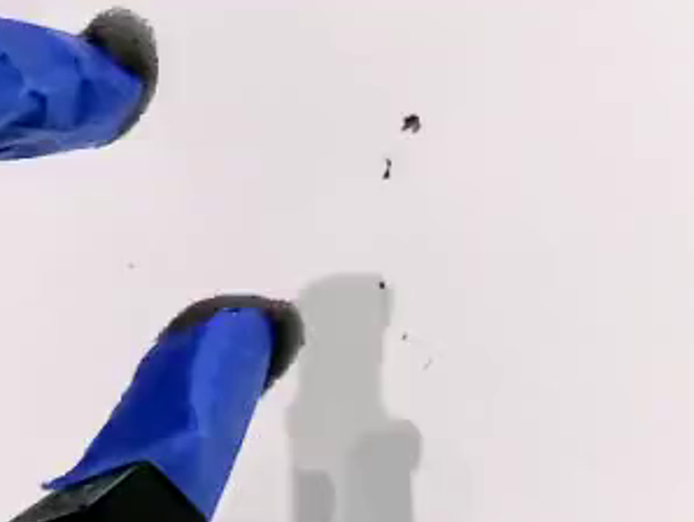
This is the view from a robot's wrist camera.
Between the surface at (688, 485) and the surface at (98, 399), the object deeper in the scene is the surface at (98, 399).
Measured from the camera, the farther of the surface at (140, 441) and the surface at (497, 22) is the surface at (497, 22).
Looking through the camera, the surface at (147, 182) is about 21 cm away.
Between the surface at (497, 22) and the surface at (98, 399), the distance is 10 cm.
